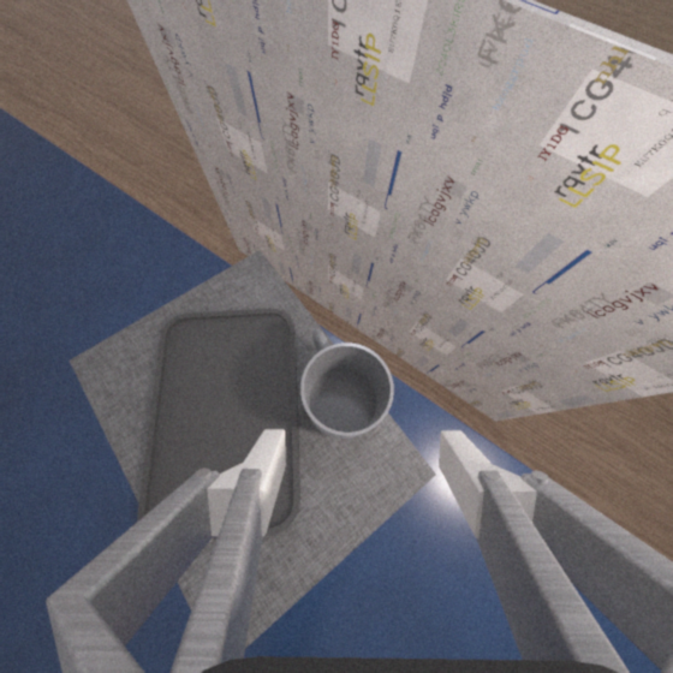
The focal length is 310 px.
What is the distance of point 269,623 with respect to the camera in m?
0.32

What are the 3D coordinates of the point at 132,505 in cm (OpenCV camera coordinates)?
(-23.0, 19.1, 35.0)

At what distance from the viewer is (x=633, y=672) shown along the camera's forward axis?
1.021ft

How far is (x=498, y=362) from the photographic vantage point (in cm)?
88.5

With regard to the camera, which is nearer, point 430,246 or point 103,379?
point 103,379

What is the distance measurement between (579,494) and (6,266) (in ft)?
5.55

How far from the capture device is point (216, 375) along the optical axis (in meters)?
0.40

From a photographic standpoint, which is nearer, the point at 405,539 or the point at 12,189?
the point at 405,539

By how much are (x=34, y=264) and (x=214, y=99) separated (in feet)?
1.82

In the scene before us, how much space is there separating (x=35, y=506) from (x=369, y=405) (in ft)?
1.30

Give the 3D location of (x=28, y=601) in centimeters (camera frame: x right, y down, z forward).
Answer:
(-31.7, 27.2, 31.8)

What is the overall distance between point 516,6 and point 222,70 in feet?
1.87

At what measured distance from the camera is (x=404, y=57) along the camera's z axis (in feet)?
1.40

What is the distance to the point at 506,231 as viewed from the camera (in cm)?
54.2

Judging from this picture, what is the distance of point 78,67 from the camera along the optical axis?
188.4cm

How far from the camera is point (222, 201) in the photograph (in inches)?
45.22

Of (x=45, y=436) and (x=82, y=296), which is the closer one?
(x=45, y=436)
